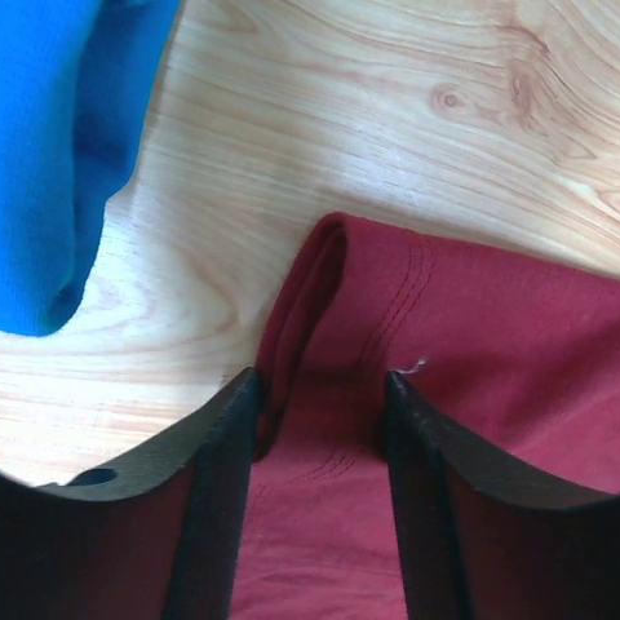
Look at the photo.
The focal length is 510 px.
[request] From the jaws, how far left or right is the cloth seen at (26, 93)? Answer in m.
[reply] Something like 0.035 meters to the left.
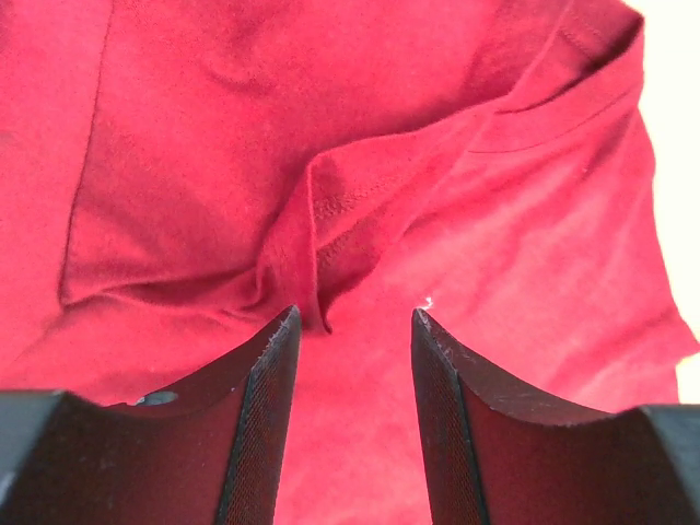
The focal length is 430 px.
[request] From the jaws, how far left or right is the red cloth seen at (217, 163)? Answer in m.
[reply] Something like 0.052 meters to the left.
